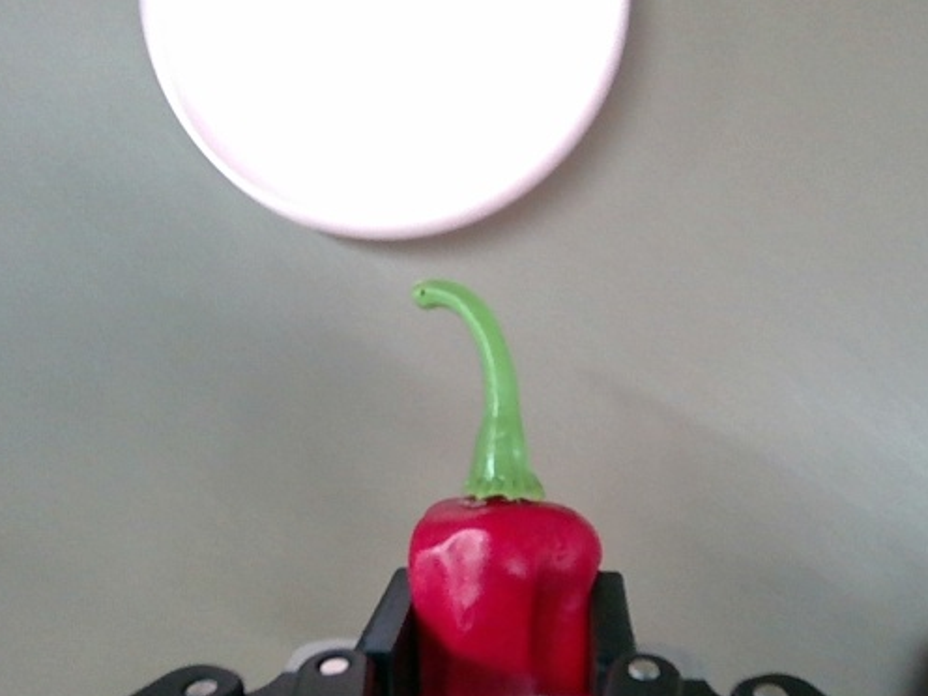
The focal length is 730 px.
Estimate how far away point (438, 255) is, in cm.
31.9
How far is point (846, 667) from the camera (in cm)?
31.3
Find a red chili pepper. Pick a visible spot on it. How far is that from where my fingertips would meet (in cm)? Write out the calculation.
Where the fingertips would meet: at (506, 639), depth ≈ 16.4 cm
Red chili pepper: at (502, 562), depth ≈ 13.2 cm
Ahead = object depth − fingertip depth = 13.2 − 16.4 = -3.2 cm
Right of the fingertips ≈ 0.1 cm
Down from the fingertips ≈ -2.6 cm
Straight-line distance = √(ahead² + right² + down²) = √((-3.2)² + 0.1² + (-2.6)²) = 4.1 cm
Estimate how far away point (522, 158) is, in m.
0.300
